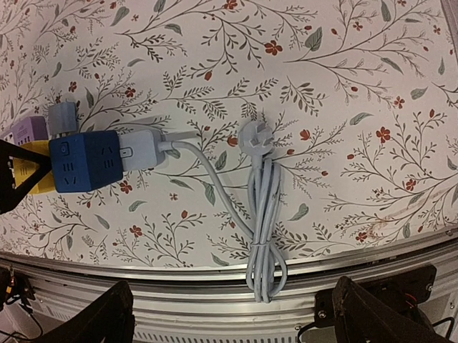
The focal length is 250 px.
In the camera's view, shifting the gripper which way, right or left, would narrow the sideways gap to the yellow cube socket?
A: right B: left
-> B
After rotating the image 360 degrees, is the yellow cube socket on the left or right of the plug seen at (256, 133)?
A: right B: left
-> B
